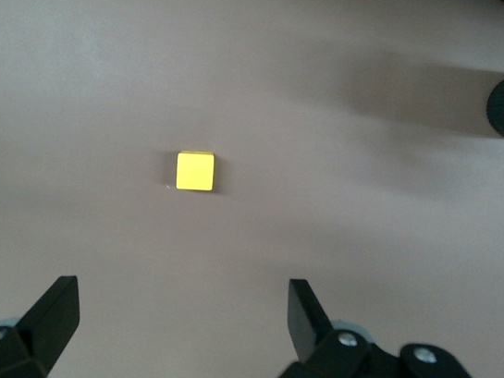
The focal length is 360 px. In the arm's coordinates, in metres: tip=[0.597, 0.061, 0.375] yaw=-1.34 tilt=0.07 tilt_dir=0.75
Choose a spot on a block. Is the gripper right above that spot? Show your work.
Block: pixel (195, 171)
Spot straight below the gripper: (208, 189)
Error right in the image ≈ -0.016 m
Error up in the image ≈ 0.024 m
Image right, in the arm's axes = (cos(yaw), sin(yaw)) = (cos(-1.34), sin(-1.34)) = (0.229, -0.973)
Image up, in the arm's axes = (-sin(yaw), cos(yaw)) = (0.973, 0.229)
Move = error right × image right + error up × image up = -0.016 × (0.229, -0.973) + 0.024 × (0.973, 0.229) = (0.020, 0.021) m
Target = tip + move = (0.597, 0.061) + (0.020, 0.021) = (0.617, 0.082) m
Length of the move = √(0.020² + 0.021²) = 0.029 m
Lined up (within 0.02 m)? 0.029 ≥ 0.02, so no
